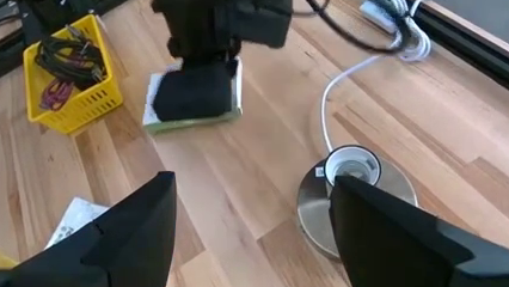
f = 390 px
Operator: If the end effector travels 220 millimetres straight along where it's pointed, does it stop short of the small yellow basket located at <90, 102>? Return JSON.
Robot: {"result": true}
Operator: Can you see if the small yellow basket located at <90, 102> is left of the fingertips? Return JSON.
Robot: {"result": true}
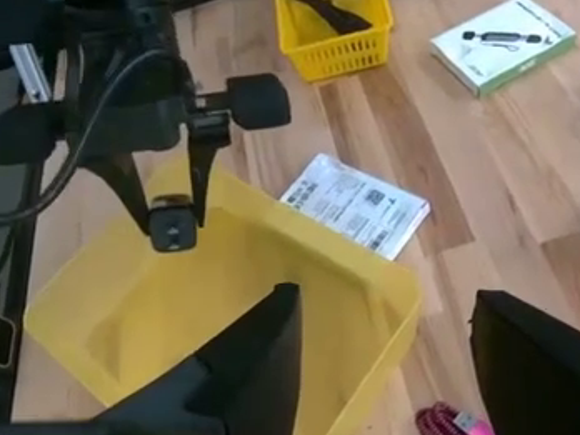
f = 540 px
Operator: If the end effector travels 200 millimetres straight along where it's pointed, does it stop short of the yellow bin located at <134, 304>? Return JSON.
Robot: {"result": true}
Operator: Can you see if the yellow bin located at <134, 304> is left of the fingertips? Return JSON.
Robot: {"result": true}
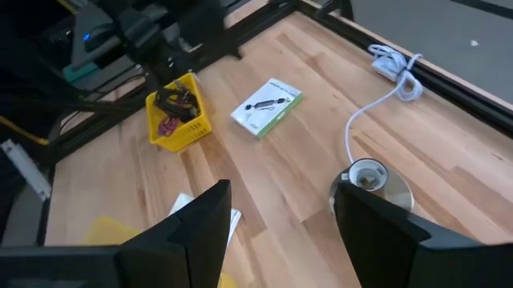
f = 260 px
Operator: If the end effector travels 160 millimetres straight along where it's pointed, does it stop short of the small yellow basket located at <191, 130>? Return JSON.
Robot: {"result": true}
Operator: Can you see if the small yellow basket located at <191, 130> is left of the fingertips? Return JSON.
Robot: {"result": true}
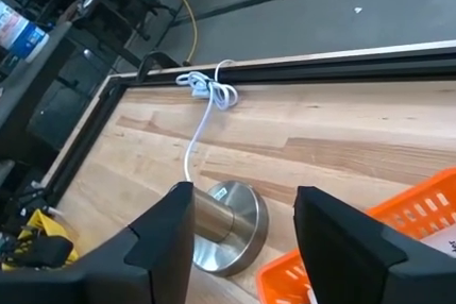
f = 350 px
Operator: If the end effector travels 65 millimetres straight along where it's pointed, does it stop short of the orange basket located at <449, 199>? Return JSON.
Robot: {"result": true}
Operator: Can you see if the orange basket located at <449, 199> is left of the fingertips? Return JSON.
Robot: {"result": false}
